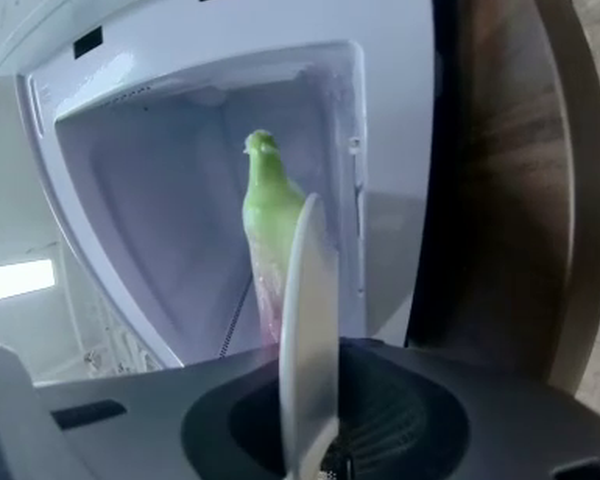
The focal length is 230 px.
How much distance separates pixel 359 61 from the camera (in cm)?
7.4

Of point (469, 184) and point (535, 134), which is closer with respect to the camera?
point (535, 134)

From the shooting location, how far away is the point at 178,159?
0.231 meters

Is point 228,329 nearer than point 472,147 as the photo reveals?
No

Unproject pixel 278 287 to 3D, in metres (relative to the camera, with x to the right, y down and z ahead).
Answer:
(-0.010, 0.022, 0.110)

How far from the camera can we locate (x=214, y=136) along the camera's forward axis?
0.302 m

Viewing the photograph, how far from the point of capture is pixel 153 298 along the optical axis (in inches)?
7.27

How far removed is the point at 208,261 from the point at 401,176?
257 millimetres

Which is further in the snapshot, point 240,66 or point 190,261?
point 190,261

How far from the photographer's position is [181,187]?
24.0 centimetres

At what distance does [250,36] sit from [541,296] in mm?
144

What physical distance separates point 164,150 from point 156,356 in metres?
0.199

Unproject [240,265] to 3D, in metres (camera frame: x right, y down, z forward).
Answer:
(-0.094, 0.041, 0.373)

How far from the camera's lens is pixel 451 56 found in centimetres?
7.7

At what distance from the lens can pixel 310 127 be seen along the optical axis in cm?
32.7

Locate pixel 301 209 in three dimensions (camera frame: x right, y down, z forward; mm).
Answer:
(1, -13, 101)

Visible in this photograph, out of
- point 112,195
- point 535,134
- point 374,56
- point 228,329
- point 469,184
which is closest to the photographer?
point 535,134

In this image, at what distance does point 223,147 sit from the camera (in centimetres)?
32.7

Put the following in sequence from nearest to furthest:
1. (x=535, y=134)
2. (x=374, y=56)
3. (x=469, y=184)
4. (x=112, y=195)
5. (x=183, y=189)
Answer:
(x=535, y=134) < (x=374, y=56) < (x=469, y=184) < (x=112, y=195) < (x=183, y=189)

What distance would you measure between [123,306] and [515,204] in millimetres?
255

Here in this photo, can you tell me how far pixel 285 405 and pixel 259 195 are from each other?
0.267 ft

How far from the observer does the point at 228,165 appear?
13.56 inches

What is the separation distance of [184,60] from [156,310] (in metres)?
0.187
